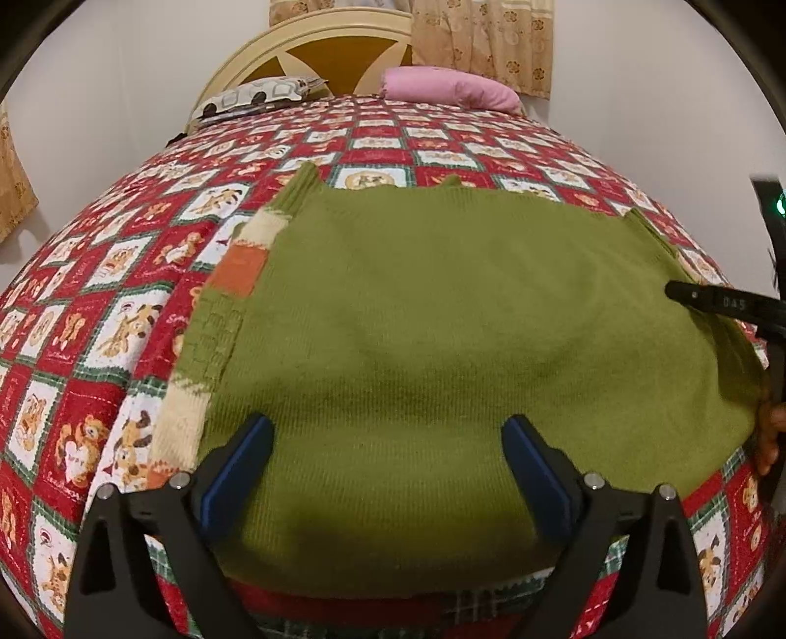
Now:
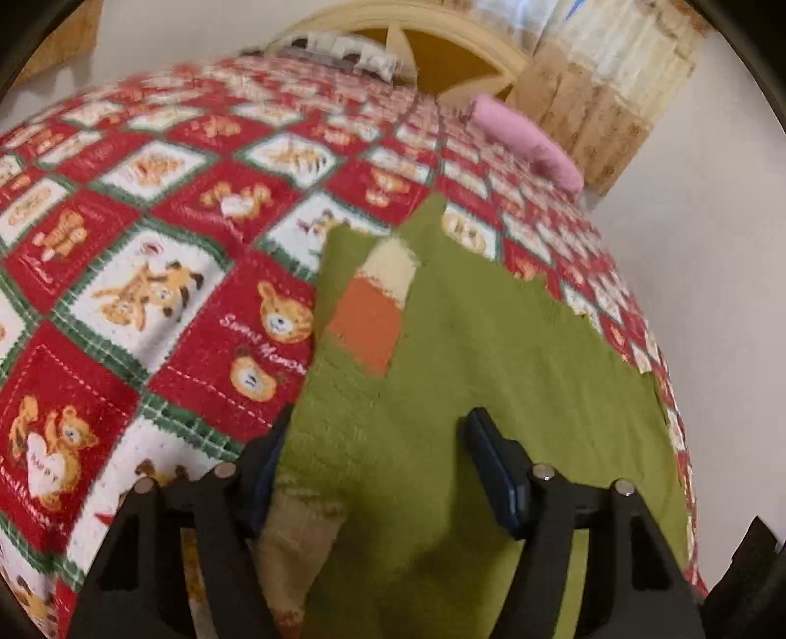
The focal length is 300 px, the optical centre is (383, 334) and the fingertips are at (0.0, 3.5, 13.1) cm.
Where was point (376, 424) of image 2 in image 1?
[243, 327]
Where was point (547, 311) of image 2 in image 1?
[455, 201]
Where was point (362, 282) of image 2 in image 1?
[233, 247]
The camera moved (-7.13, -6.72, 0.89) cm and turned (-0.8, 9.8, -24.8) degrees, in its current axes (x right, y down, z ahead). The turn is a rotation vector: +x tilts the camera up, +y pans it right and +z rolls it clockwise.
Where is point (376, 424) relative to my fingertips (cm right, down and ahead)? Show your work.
In image 1: (243, 327)
Lens distortion: small
With the camera's turn undone = (243, 327) rotated by (0.8, -9.8, 24.8) degrees = (195, 246)
Shift in x = 195 - 376 = -181 px
Pixels from centre = 195 - 383 = -188 px
Depth = (focal length * move right - pixels from centre * move ahead) / shift = (300 * (-7.13) - (-188) * 0.89) / (-181) = (-2139 - (-167.32)) / (-181) = -1971.68 / (-181) = 10.9 cm
Right of the camera = (x - centre x) * depth / focal length = (376 - 383) * 10.9 / 300 = -0.3 cm
Down from the camera = (y - centre y) * depth / focal length = (424 - 334) * 10.9 / 300 = 3.3 cm
Offset = (right, down, depth) - fingertips = (-0.3, 3.3, 10.9) - (0.0, 3.5, 13.1) = (-0.3, -0.2, -2.2) cm
Between the fingers? yes
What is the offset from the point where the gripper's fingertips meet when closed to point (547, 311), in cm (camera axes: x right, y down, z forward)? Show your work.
In image 1: (455, 201)
Lens distortion: too large to triangulate
Depth by eye ~ 22.8 cm
Right of the camera ~ 14.0 cm
Down from the camera ~ -2.0 cm
Offset = (right, down, depth) - fingertips = (14.0, -2.0, 22.8) - (0.0, 3.5, 13.1) = (14.0, -5.5, 9.7) cm
Between the fingers? no
